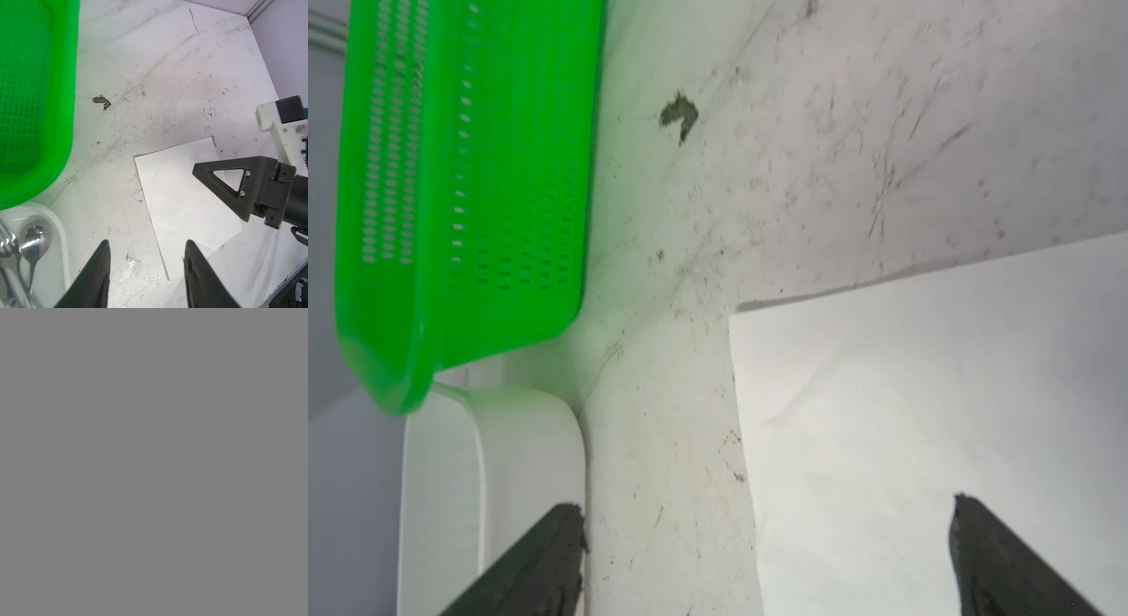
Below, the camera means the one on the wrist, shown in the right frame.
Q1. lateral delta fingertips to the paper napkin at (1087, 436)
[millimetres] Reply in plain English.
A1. For the fingers to line up with the paper napkin at (1087, 436), the hand should shift 92 millimetres to the right.

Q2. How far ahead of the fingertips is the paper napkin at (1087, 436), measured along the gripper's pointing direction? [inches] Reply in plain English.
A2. Along the gripper's pointing direction, the paper napkin at (1087, 436) lies ahead of the fingertips by 1.0 inches.

